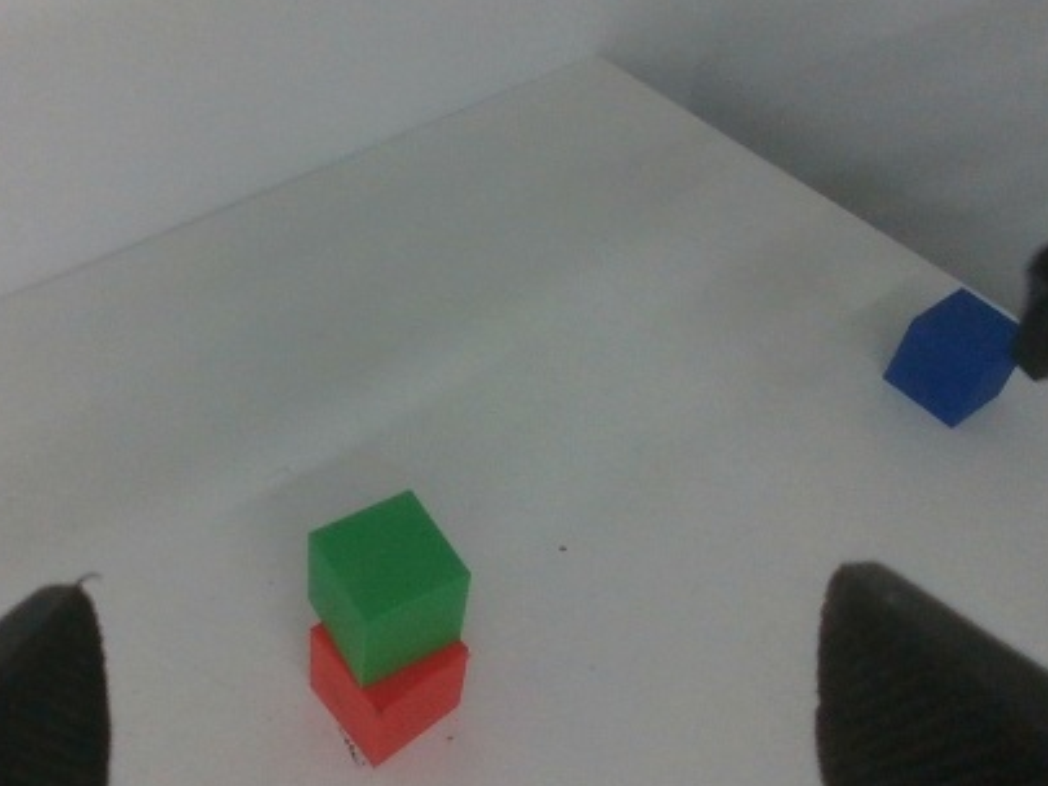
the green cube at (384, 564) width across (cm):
6
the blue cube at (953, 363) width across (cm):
6
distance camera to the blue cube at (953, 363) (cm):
66
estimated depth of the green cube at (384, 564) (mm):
476
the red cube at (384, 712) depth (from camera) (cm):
49
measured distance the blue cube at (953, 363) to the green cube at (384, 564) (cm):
38
